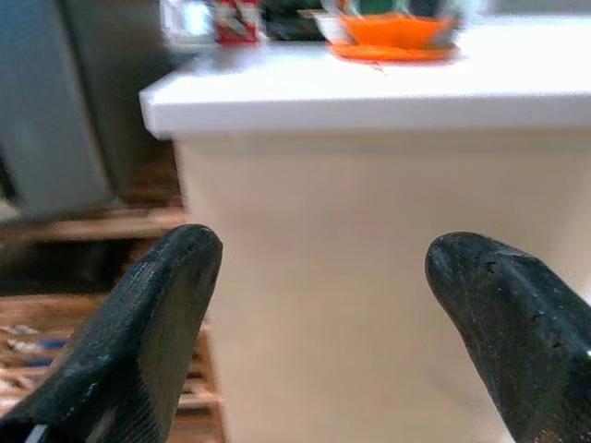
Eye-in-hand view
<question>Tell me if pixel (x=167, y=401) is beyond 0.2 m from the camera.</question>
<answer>No</answer>
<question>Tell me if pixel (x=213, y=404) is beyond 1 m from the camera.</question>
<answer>No</answer>
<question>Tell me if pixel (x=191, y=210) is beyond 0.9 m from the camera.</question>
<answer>No</answer>
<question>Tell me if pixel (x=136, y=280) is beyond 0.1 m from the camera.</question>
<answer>No</answer>
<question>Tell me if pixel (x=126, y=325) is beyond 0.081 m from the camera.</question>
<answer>No</answer>
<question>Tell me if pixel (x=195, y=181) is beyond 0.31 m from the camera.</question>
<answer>Yes</answer>
